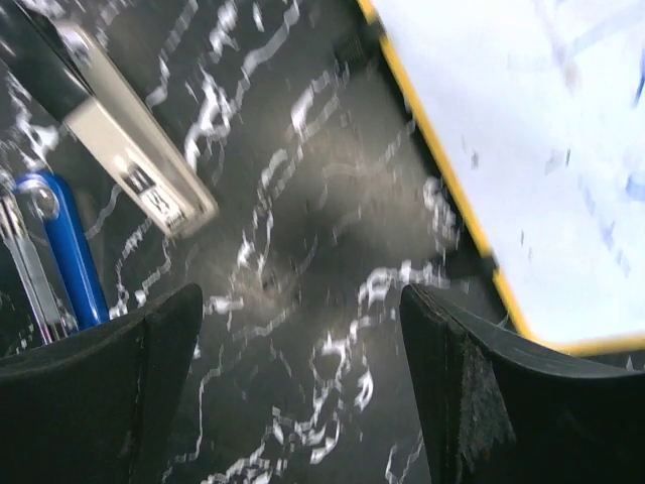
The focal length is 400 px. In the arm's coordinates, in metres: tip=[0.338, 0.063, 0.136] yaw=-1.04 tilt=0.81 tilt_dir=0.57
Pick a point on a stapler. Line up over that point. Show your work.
Stapler: pixel (58, 63)
Where the gripper would land: (314, 258)
Gap right in the picture ≈ -0.129 m
Gap up in the picture ≈ 0.107 m
Picture right, in the arm's axes = (cos(yaw), sin(yaw)) = (cos(-1.04), sin(-1.04)) = (0.506, -0.862)
Picture up, in the arm's axes = (-sin(yaw), cos(yaw)) = (0.862, 0.506)
Move = gap right × picture right + gap up × picture up = -0.129 × (0.506, -0.862) + 0.107 × (0.862, 0.506) = (0.027, 0.165) m
New position = tip + move = (0.338, 0.063) + (0.027, 0.165) = (0.365, 0.228) m
Length of the move = √(0.027² + 0.165²) = 0.167 m
Lined up before the move (within 0.02 m)? 0.167 ≥ 0.02, so no
